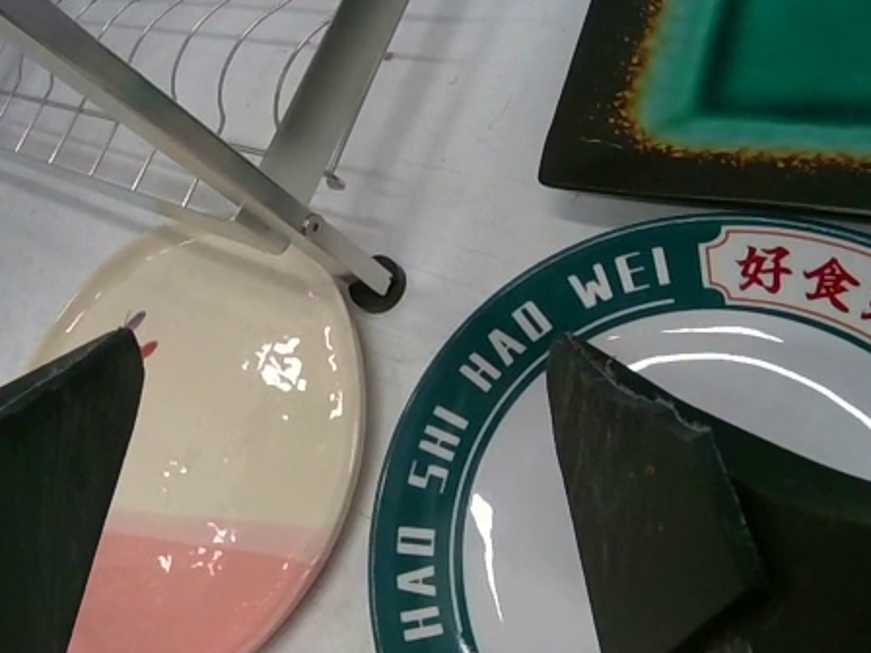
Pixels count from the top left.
Which way, left or right, should you tell someone standing behind the camera and facing the same way to turn so the white teal-rimmed plate at (831,341) is straight ahead?
Right.

If the teal plate at (792,20) were shoved to the right across the picture, would it head toward the middle or the edge?
The edge.

Would panning the wrist camera slightly right bring the teal plate at (792,20) nearer the image centre?
Yes.

With pixel columns counted from the left edge, is the centre column minus the white teal-rimmed plate at (831,341)'s column negative or positive?
Negative.

